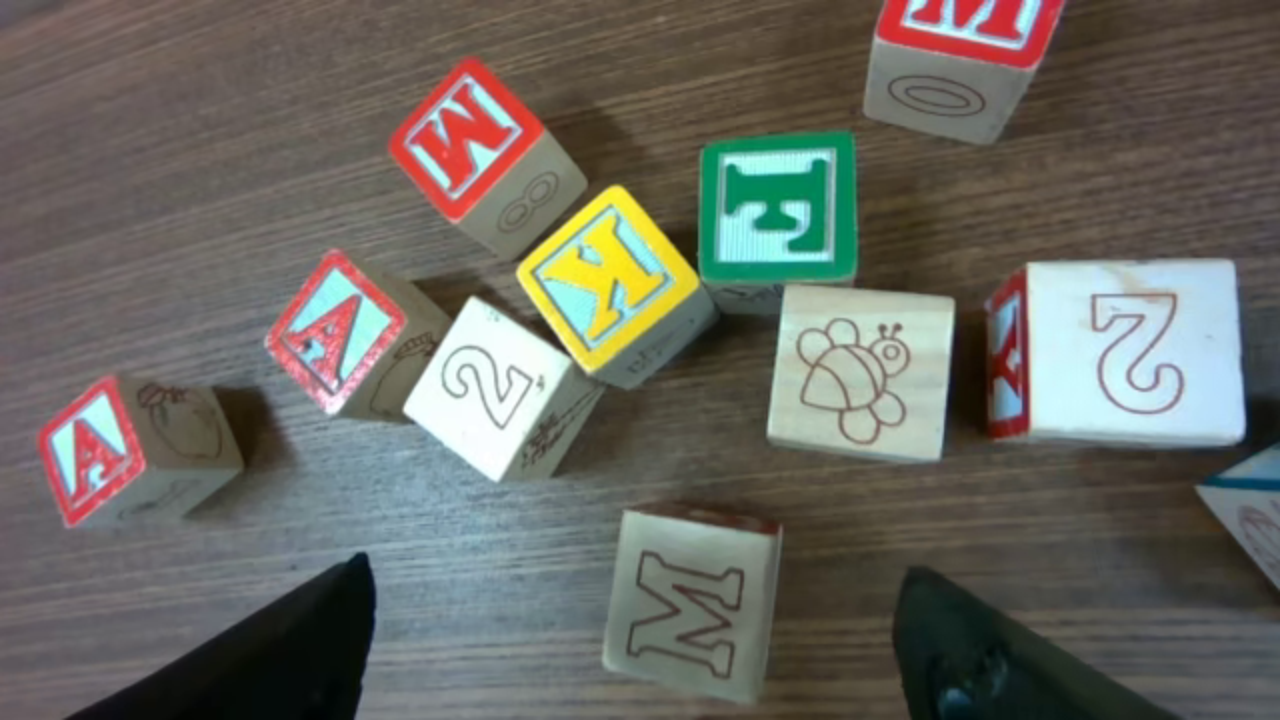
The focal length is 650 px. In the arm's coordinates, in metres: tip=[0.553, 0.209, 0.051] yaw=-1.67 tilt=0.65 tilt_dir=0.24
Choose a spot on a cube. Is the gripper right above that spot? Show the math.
Cube: pixel (695, 571)
Where the gripper would land: (671, 569)
Gap right in the image: about 0.004 m
Gap up in the image: about 0.000 m
Image right, in the arm's axes = (cos(yaw), sin(yaw)) = (cos(-1.67), sin(-1.67)) = (-0.099, -0.995)
Image up, in the arm's axes = (-sin(yaw), cos(yaw)) = (0.995, -0.099)
Move = gap right * image right + gap up * image up = 0.004 * (-0.099, -0.995) + 0.000 * (0.995, -0.099) = (0.000, -0.004) m
Goal = tip + move = (0.553, 0.209) + (0.000, -0.004) = (0.553, 0.205) m
Distance to move = sqrt(0.000^2 + (-0.004)^2) = 0.004 m
Lined up (within 0.02 m)? 0.004 < 0.02, so yes
